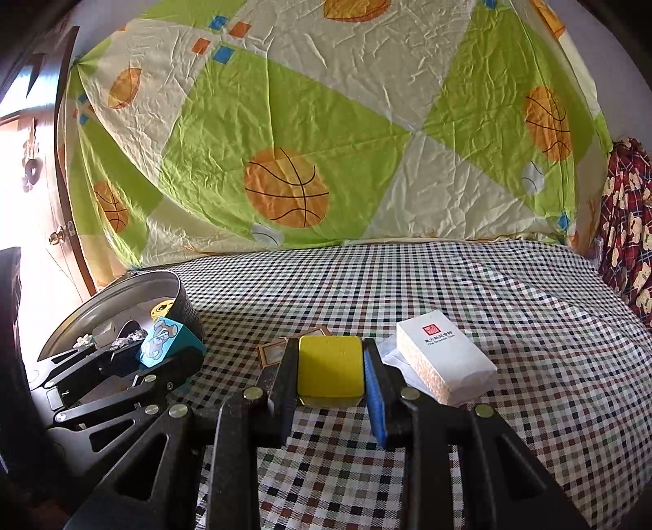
In this picture, how far from the camera is point (186, 99) in m? Answer: 0.343
How far is point (498, 310) from where the picture was taken in m? Answer: 0.251
camera-to-point (426, 105) minus camera-to-point (181, 284) in m? Answer: 0.067
How far from point (444, 123) is point (186, 99) in m? Answer: 0.496
How much distance lies between point (258, 235) and point (498, 310), point to point in m? Answer: 0.450
Tell me the distance between the camera and point (258, 235). Use m. Answer: 0.501
In this picture, how far from the camera is point (444, 123) in m? Answer: 0.334
